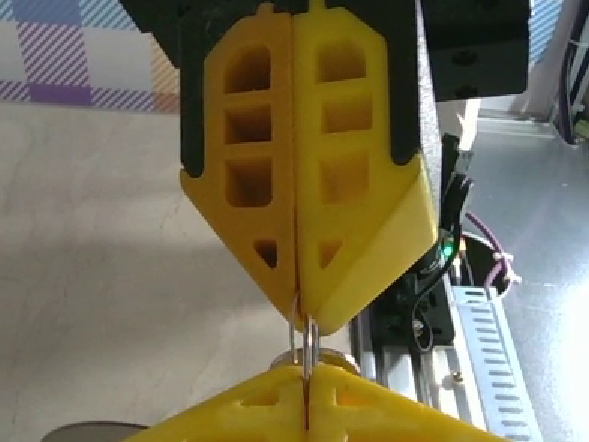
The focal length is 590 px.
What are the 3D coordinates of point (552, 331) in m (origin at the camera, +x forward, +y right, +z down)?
(0.520, 0.227, 0.097)

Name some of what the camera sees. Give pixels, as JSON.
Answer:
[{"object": "wire", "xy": [307, 343]}]

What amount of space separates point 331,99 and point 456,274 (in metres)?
0.487

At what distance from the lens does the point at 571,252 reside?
23.59 inches

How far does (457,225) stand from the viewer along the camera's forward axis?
493 millimetres

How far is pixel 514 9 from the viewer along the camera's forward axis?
14.3 cm

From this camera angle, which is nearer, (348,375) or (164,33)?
(348,375)

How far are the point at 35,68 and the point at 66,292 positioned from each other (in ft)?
1.406

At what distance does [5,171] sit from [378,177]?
622mm

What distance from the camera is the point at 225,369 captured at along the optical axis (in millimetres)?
468

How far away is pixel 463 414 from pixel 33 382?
12.73 inches

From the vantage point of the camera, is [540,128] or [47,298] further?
[540,128]

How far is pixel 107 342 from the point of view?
1.572 feet

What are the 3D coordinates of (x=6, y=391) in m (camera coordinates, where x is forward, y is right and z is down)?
(0.440, -0.210, 0.125)

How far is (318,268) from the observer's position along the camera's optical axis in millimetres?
112

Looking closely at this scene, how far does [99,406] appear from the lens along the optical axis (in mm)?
436

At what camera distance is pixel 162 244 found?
569 millimetres

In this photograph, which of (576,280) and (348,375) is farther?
(576,280)
